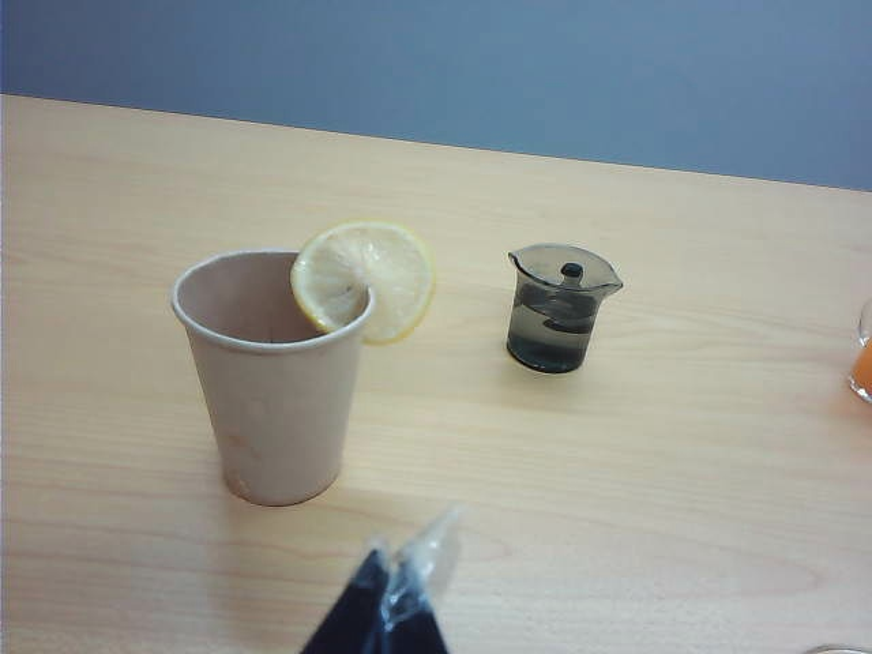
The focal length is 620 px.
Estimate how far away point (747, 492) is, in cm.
30.8
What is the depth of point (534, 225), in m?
0.57
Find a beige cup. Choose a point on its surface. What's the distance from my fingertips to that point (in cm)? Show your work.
Where the fingertips would meet: at (387, 576), depth: about 9.5 cm
Beige cup: at (277, 378), depth: about 22.1 cm
Forward = object depth - fingertip depth = 22.1 - 9.5 = 12.6 cm
Right of the fingertips: about -5.2 cm
Down from the fingertips: about -2.0 cm
Total distance = sqrt(forward^2 + right^2 + down^2) = sqrt(12.6^2 + (-5.2)^2 + (-2.0)^2) = 13.8 cm
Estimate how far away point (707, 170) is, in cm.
75.2
